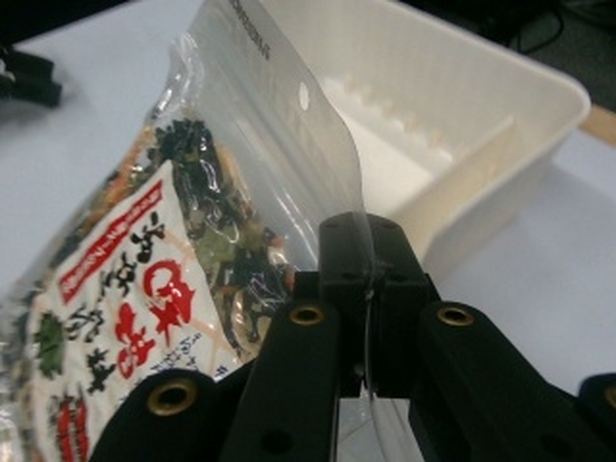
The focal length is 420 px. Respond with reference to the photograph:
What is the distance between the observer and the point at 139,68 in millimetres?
442

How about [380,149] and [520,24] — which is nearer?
[380,149]

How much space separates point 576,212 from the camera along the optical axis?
28.1 cm

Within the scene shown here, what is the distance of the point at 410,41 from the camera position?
0.290m

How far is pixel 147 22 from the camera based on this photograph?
50.3 cm

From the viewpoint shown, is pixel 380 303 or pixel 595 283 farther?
pixel 595 283

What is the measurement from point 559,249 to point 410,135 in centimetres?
13.6

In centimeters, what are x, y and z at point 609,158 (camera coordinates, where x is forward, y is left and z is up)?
(30.8, -22.6, 5.4)

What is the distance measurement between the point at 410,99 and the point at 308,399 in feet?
0.997

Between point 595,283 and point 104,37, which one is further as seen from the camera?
point 104,37

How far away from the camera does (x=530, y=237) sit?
27.2cm

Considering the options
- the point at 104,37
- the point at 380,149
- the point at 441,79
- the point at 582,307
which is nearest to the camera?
the point at 582,307

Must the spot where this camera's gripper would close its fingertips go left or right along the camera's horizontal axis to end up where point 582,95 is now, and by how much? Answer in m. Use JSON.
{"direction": "right", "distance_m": 0.132}

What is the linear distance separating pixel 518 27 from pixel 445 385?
1.778 metres

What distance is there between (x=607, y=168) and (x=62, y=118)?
0.468 metres

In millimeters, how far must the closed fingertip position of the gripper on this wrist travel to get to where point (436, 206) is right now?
150

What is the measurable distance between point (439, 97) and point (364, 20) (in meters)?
0.084

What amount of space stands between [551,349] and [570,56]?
1.525 metres

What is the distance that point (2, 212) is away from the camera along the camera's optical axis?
0.331 metres

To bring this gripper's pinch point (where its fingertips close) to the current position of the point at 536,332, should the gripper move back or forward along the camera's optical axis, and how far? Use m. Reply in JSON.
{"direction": "forward", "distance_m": 0.122}

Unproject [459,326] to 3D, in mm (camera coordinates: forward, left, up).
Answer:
(69, -25, -16)

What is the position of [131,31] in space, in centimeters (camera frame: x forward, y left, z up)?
(49.1, 20.6, 23.4)

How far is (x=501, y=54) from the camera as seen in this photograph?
242 mm

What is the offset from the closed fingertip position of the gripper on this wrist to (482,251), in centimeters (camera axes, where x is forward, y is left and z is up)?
(15.7, -10.2, -0.7)

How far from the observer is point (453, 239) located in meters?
0.213

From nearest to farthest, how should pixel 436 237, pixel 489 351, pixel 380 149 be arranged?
pixel 489 351 < pixel 436 237 < pixel 380 149

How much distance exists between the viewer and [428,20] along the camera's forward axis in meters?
0.272
